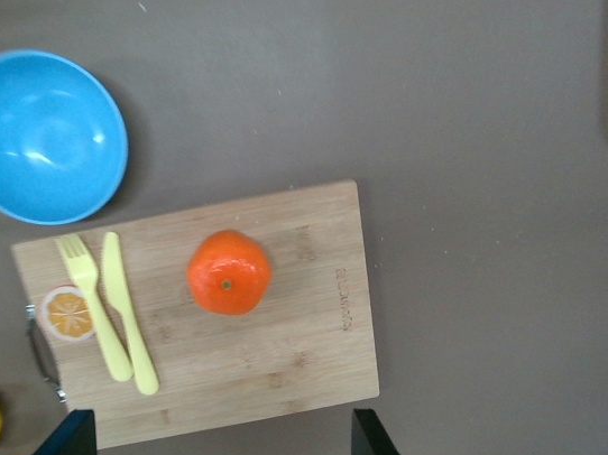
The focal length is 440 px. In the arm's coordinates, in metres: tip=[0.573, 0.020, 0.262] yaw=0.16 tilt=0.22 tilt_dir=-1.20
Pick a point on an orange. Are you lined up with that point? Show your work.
Orange: at (228, 269)
Going straight down, the gripper lands at: (227, 253)
Gap right in the picture ≈ 0.000 m
Gap up in the picture ≈ -0.012 m
Picture right, in the arm's axes = (cos(yaw), sin(yaw)) = (cos(0.16), sin(0.16)) = (0.987, 0.159)
Picture up, in the arm's axes = (-sin(yaw), cos(yaw)) = (-0.159, 0.987)
Move = gap right * picture right + gap up * picture up = 0.000 * (0.987, 0.159) + (-0.012) * (-0.159, 0.987) = (0.002, -0.012) m
Target = tip + move = (0.573, 0.020) + (0.002, -0.012) = (0.575, 0.008) m
Length of the move = sqrt(0.002^2 + (-0.012)^2) = 0.012 m
Lined up (within 0.02 m)? 0.012 < 0.02, so yes
